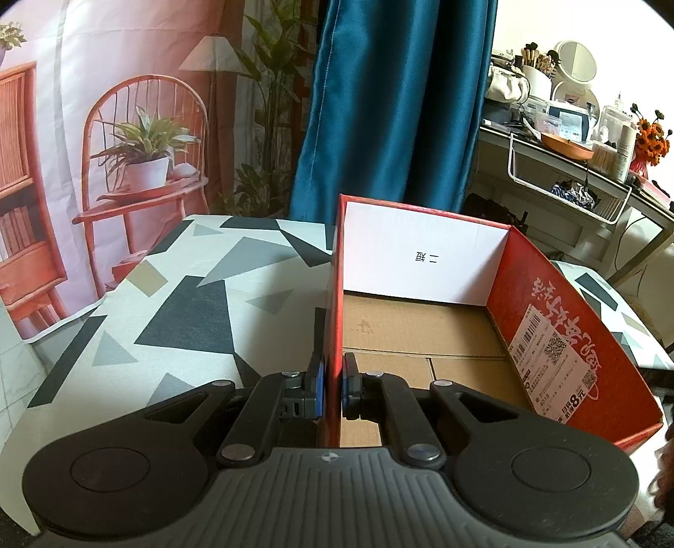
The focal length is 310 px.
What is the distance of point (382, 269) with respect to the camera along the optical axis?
381 mm

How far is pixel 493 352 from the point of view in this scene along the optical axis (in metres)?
0.335

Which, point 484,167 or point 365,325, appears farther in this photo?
point 484,167

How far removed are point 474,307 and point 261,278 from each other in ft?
0.972

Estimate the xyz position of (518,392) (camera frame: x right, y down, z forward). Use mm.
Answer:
(198, 113, 277)

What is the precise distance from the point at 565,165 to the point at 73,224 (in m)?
1.287

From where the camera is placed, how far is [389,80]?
44.6 centimetres

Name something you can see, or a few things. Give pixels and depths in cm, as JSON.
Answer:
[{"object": "chair", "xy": [139, 160], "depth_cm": 72.1}, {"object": "red cardboard box", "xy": [560, 333], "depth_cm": 23.8}, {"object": "blue curtain", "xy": [396, 106], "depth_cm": 46.9}, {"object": "table", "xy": [177, 312], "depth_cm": 34.2}]

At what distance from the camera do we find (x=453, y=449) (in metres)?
0.069

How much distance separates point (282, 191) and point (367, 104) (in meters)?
0.843

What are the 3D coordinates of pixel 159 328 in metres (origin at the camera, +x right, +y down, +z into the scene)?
(-0.192, 0.049, 0.315)

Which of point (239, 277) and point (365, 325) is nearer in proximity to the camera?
point (365, 325)

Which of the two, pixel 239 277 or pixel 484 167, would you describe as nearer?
pixel 239 277

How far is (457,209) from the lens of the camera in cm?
66.9

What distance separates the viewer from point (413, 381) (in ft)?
0.965

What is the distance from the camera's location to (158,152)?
2.488 feet

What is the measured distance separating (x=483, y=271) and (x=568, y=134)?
2.630ft

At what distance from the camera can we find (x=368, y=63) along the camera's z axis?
436 millimetres
